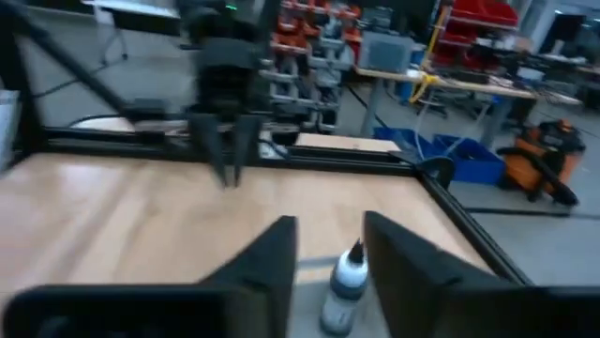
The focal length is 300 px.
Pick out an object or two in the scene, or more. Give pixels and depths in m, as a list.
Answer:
- bottle (346, 278): 0.271 m

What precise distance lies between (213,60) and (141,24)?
4.627 m

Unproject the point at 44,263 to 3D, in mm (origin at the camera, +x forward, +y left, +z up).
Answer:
(338, 289, -103)

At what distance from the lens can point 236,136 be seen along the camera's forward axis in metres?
0.309

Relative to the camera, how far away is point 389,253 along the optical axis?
8.0 centimetres

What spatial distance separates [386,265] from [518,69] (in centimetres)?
384.8

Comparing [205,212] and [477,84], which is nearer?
[205,212]

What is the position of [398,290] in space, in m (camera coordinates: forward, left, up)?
(0.075, -0.024, -0.030)

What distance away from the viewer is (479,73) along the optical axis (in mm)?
2522

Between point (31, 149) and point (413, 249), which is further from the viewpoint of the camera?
point (31, 149)

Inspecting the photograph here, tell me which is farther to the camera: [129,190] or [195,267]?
[129,190]

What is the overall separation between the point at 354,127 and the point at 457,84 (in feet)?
3.516

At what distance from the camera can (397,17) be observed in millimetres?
3980

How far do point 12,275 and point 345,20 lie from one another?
201.1 centimetres

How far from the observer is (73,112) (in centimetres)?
247.4

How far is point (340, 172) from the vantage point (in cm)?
61.7

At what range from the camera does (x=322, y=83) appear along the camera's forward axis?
6.821 feet

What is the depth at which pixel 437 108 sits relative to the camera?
13.033ft
